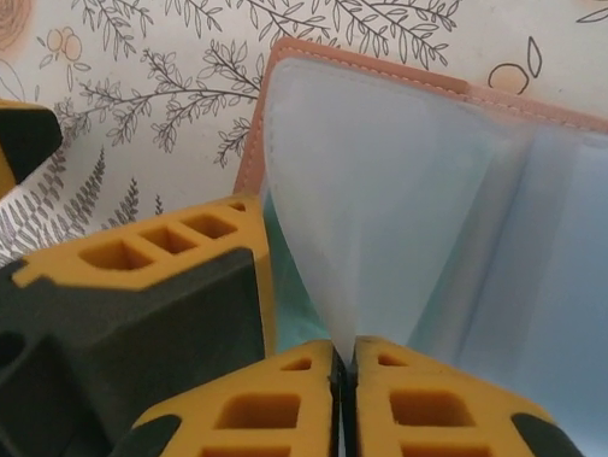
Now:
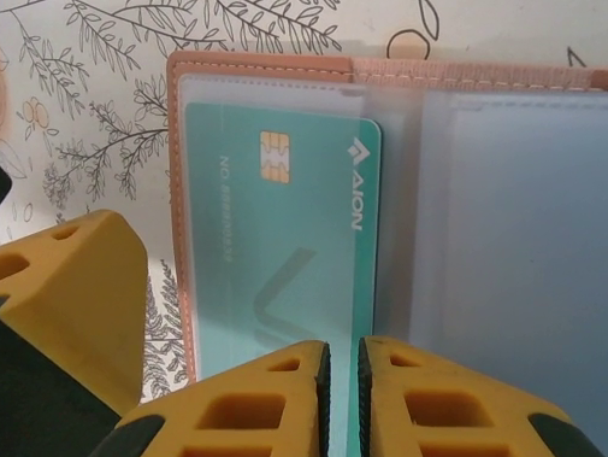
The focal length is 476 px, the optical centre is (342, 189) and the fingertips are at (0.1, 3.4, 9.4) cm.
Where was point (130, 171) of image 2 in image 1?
[174, 125]
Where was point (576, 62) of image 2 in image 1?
out of view
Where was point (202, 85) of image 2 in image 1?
[308, 72]
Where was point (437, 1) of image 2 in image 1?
[544, 48]
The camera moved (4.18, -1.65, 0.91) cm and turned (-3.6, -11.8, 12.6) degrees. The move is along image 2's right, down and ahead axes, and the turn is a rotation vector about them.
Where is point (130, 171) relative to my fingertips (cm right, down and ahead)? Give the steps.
Same point in image 1: (174, 125)
Lens distortion: small
Without the rotation = (174, 125) rotated by (3.6, 11.8, -12.6) degrees = (264, 125)
Disparity in x = 264 - 130 = 134 px
Pixels from centre = 264 - 342 = -78 px
Depth = (focal length · move right - pixels from centre · move ahead) / disparity = (476 · 4.18 - (-78) · 0.91) / 134 = (1989.68 - (-70.98)) / 134 = 2060.66 / 134 = 15.4 cm
Right of the camera = (x - centre x) · depth / focal length = (130 - 342) · 15.4 / 476 = -6.9 cm
Down from the camera = (y - centre y) · depth / focal length = (171 - 189) · 15.4 / 476 = -0.6 cm
Offset = (right, down, depth) - fingertips = (-6.9, -0.6, 15.4) - (0.1, 3.4, 9.4) = (-7.0, -4.0, 6.0) cm
If I closed now, would that point be between the fingertips? no
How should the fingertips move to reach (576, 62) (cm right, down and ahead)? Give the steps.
Same point in image 1: out of view, so can't triangulate
Depth ≈ 7.7 cm
Right of the camera = (x - centre x) · depth / focal length = (576 - 342) · 7.7 / 476 = 3.8 cm
Down from the camera = (y - centre y) · depth / focal length = (62 - 189) · 7.7 / 476 = -2.1 cm
Offset = (right, down, depth) - fingertips = (3.8, -2.1, 7.7) - (0.1, 3.4, 9.4) = (3.7, -5.5, -1.7) cm
If I closed now, would that point be between the fingertips? no
